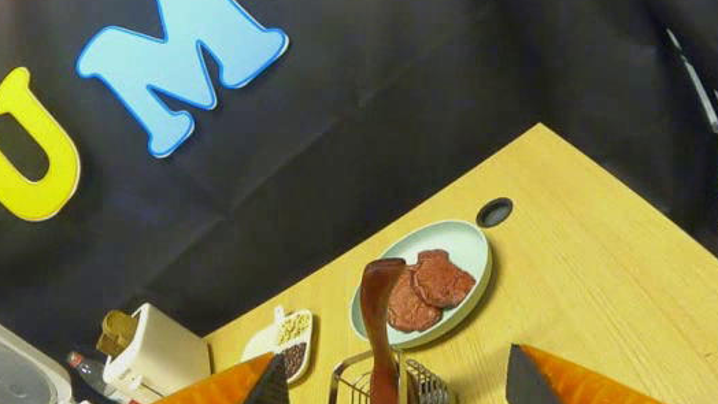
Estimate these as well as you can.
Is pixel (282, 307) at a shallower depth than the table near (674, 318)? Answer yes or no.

no

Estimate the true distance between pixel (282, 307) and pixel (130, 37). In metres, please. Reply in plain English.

I'd say 0.622 m.

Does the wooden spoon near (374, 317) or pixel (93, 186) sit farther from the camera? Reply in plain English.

Pixel (93, 186), I'd say.

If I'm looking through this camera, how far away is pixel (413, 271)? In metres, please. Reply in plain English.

It's about 0.550 m away.

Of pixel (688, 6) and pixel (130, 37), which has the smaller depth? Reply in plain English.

That would be pixel (688, 6).

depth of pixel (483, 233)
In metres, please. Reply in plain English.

That's 0.497 m.

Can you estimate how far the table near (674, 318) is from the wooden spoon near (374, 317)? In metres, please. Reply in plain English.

About 0.243 m, straight-line.

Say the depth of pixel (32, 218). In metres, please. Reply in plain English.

0.765 m.

